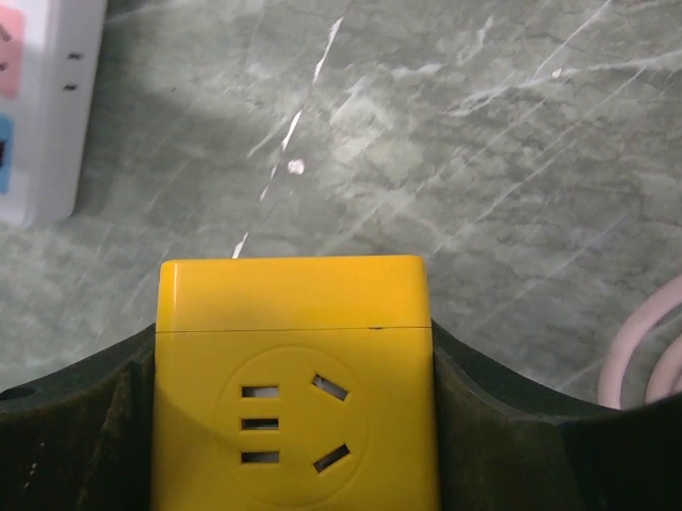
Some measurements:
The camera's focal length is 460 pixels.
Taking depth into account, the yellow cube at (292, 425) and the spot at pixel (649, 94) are 7 inches apart.
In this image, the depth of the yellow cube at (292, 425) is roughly 4 inches.
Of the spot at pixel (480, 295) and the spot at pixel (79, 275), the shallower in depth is the spot at pixel (480, 295).
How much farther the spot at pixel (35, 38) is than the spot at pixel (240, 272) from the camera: 3 inches.
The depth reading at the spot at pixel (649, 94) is 7 inches.
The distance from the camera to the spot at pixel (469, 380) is 3 inches.
